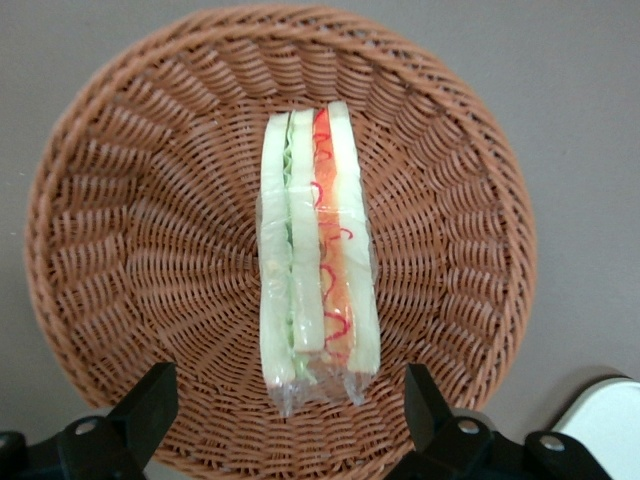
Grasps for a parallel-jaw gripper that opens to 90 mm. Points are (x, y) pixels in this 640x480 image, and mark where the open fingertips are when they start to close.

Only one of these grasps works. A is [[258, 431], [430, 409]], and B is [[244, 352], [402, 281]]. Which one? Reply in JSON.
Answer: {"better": "B", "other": "misses"}

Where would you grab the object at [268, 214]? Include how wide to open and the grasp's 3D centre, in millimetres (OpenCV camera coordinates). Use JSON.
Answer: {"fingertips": [[236, 260], [394, 238]], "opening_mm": 76, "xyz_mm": [-4, 2, 185]}

